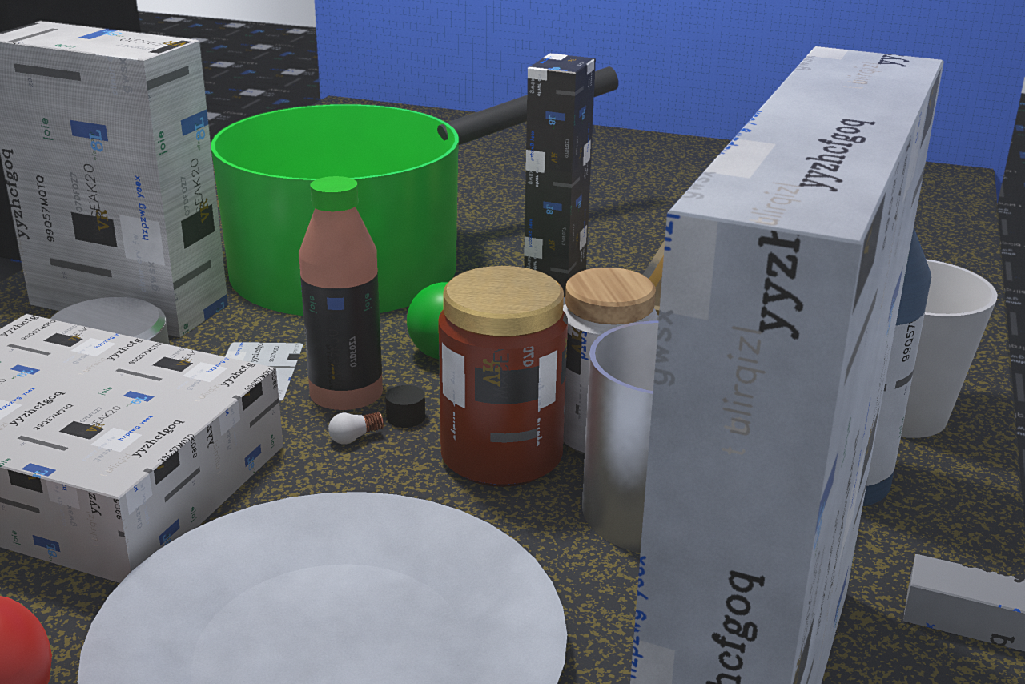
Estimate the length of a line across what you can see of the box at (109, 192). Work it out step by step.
True size ≈ 19.9 cm
Edge pixels: (92, 27), (121, 296)
Size in the image = √((121 - 92)² + (296 - 27)²) = 271 px
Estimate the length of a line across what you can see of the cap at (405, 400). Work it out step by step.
True size ≈ 2.9 cm
Edge pixels: (405, 385), (405, 427)
Size in the image = 427 - 385 = 42 px
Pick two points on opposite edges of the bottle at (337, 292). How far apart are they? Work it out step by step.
True size ≈ 5.0 cm
Edge pixels: (301, 295), (378, 290)
Size in the image = √((378 - 301)² + (295 - 290)²) = 77 px
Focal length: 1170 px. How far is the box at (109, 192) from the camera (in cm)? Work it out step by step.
Distance = focal length · true size / size in the image = 1170 · 19.9 / 271 = 85.9 cm
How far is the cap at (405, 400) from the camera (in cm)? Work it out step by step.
Distance = focal length · true size / size in the image = 1170 · 2.9 / 42 = 80.8 cm
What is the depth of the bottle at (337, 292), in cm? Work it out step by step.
Distance = focal length · true size / size in the image = 1170 · 5.0 / 77 = 76.0 cm
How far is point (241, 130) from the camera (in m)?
1.001
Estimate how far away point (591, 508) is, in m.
0.682
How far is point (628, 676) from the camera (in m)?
0.579
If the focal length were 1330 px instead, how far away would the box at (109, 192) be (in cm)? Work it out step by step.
Distance = focal length · true size / size in the image = 1330 · 19.9 / 271 = 97.7 cm
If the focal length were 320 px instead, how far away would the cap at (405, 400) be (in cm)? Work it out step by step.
Distance = focal length · true size / size in the image = 320 · 2.9 / 42 = 22.1 cm
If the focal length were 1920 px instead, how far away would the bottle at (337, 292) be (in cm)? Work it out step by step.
Distance = focal length · true size / size in the image = 1920 · 5.0 / 77 = 124.7 cm
